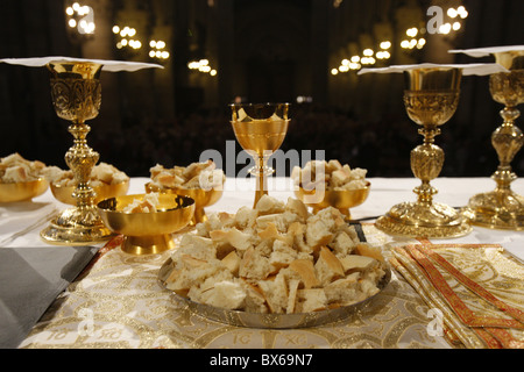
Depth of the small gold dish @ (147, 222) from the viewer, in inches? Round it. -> 40 inches.
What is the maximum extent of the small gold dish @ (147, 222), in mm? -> 137 millimeters.
